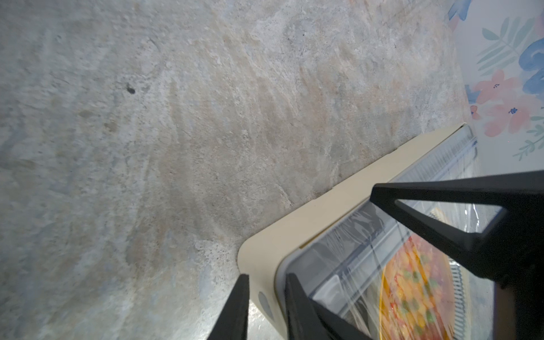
Estimate how far from the lens the point at (110, 56) is. Measure in inches.
Answer:
The point at (110, 56) sits about 4.9 inches away.
quick q: the point at (137, 104) under 12 inches from the cam? Yes or no?
Answer:
Yes
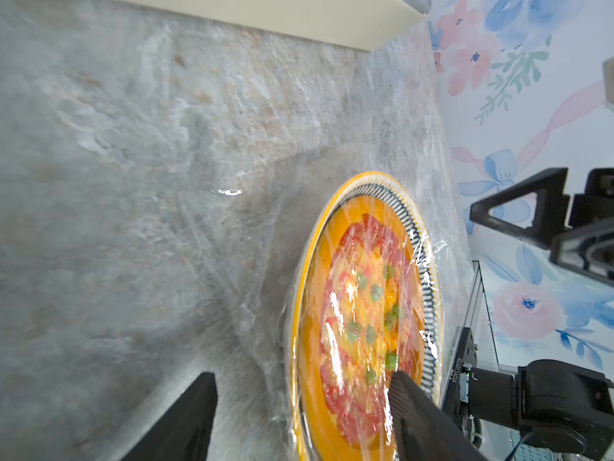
Estimate how far from the lens the point at (538, 273) is. Measure in inches.
Answer:
The point at (538, 273) sits about 21.5 inches away.
quick q: the point at (401, 242) under 10 inches from the cam? Yes or no?
Answer:
Yes
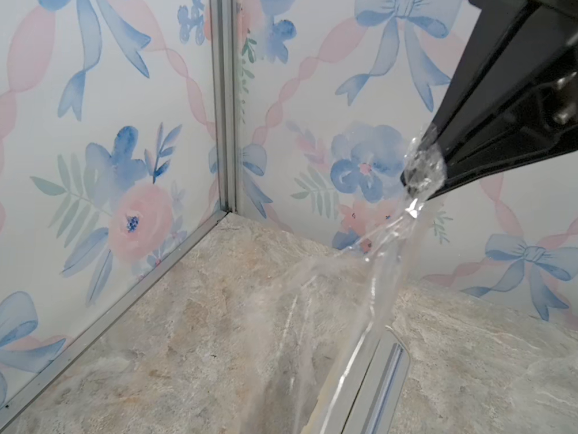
Estimate how far from the lens the point at (436, 245) is. Measure in inches.
Answer:
The point at (436, 245) sits about 28.1 inches away.
quick q: the point at (86, 429) under 30 inches from the cam? Yes or no?
Answer:
Yes
